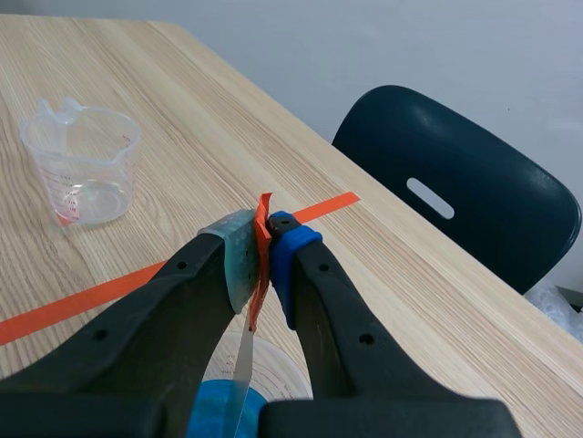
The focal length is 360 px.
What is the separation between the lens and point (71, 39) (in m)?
0.631

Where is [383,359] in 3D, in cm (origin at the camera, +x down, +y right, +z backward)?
(2.4, 1.5, -6.1)

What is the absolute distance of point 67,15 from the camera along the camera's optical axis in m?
1.037

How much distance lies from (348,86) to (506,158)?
0.599 meters

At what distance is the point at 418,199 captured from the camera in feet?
2.271

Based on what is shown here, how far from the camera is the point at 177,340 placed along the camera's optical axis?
0.257 ft

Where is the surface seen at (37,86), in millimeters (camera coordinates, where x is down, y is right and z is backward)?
(-185, -367, -497)

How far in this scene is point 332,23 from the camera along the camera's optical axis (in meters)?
0.966

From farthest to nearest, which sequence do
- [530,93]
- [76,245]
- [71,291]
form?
1. [530,93]
2. [76,245]
3. [71,291]

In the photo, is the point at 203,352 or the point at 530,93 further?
the point at 530,93

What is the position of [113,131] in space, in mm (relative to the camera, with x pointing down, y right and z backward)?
(-96, -207, -399)

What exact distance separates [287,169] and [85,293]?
29.6 centimetres

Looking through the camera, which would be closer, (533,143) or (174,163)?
(174,163)

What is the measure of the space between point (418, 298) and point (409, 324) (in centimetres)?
4.0

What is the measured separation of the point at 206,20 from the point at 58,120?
804 mm

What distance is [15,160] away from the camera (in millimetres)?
383

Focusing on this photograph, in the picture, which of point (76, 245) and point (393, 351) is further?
point (76, 245)

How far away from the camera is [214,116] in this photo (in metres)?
0.561

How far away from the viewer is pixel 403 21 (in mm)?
944

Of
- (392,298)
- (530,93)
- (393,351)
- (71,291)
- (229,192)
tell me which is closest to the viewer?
(393,351)

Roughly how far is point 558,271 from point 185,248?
1756 mm

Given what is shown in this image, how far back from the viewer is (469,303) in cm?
40.1

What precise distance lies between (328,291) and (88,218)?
327mm
